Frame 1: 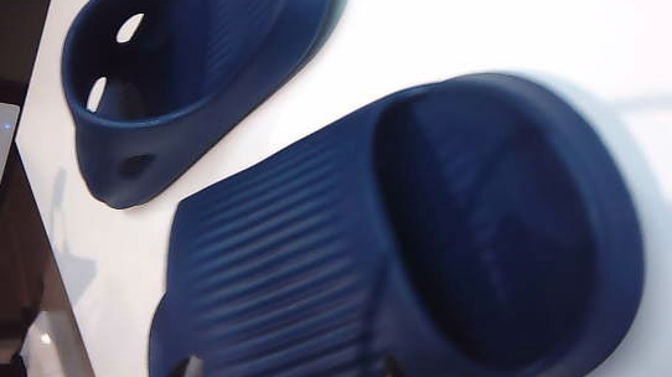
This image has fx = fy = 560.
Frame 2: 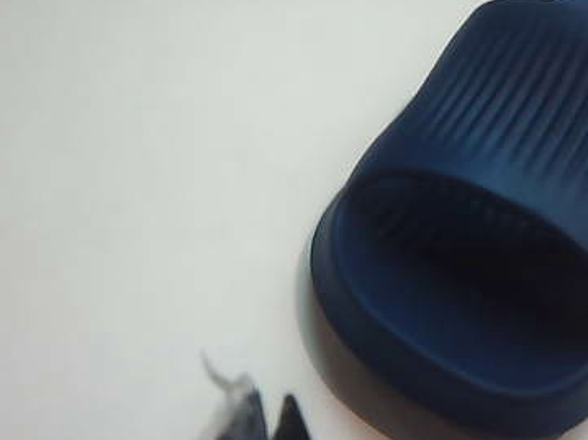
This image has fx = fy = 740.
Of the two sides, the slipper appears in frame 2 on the right.
